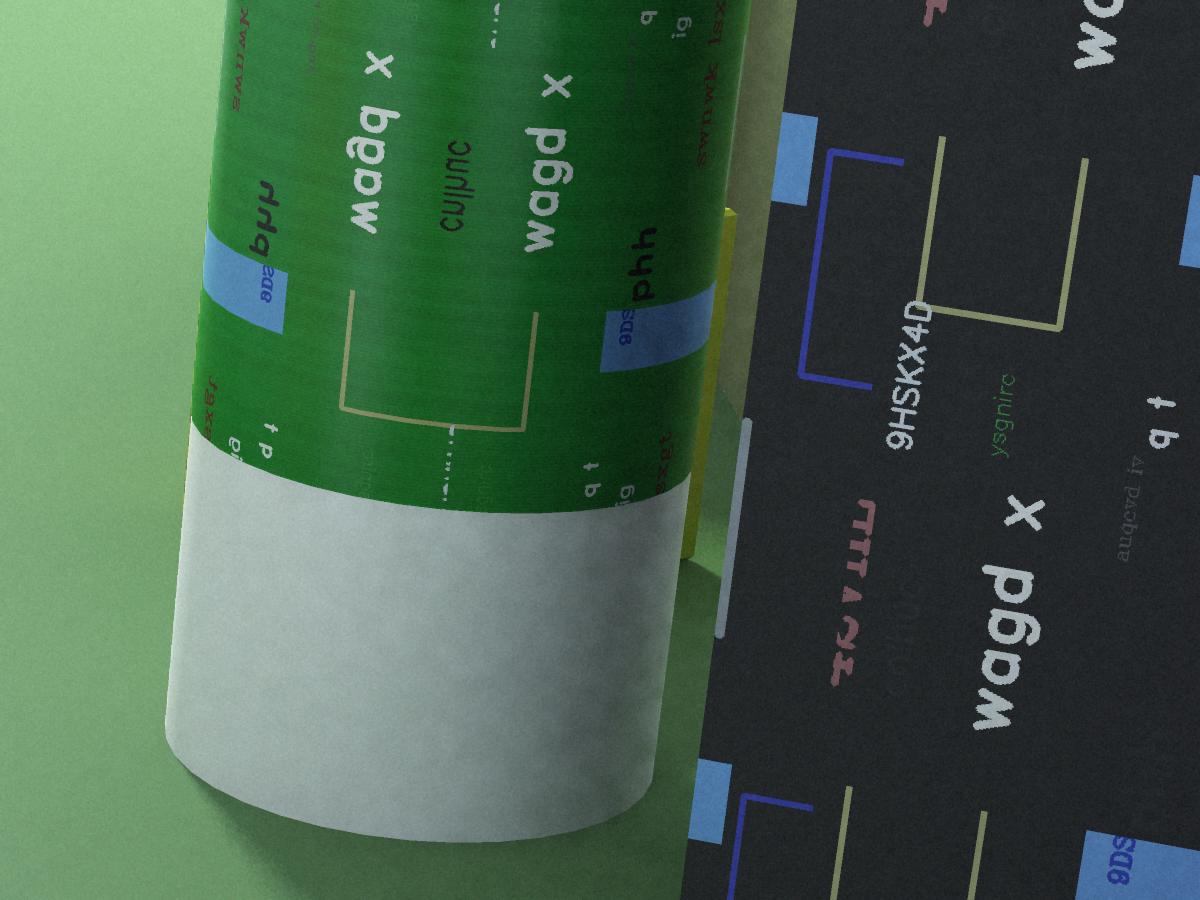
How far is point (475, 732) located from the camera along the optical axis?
414mm

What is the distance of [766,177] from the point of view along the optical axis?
596mm

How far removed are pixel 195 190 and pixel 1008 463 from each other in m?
0.39

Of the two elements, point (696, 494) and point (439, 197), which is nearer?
point (439, 197)

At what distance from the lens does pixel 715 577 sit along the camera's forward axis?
20.55 inches

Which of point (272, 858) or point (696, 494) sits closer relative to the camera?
point (272, 858)

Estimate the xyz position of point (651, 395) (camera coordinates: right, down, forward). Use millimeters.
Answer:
(6, -6, 413)

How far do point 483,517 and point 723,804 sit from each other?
0.178 feet

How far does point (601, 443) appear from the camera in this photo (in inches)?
16.13

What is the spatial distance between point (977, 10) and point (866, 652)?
0.212ft

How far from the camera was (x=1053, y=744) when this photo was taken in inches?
14.12

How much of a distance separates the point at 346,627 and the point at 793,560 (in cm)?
7.1

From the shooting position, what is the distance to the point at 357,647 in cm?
41.1

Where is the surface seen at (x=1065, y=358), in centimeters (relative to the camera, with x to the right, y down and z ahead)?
(4.5, -0.9, 34.9)

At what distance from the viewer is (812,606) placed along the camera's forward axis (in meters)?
0.36

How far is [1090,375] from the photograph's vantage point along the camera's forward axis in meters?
0.35

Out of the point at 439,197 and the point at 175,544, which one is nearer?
the point at 439,197

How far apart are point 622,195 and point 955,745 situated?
0.08m

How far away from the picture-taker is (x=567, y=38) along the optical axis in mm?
392

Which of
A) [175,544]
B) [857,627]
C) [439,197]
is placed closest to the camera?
[857,627]

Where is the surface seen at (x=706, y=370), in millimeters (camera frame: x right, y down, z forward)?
(15, -11, 518)

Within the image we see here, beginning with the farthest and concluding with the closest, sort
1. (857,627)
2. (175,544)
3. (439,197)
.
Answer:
(175,544)
(439,197)
(857,627)

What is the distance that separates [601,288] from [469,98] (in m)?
0.03
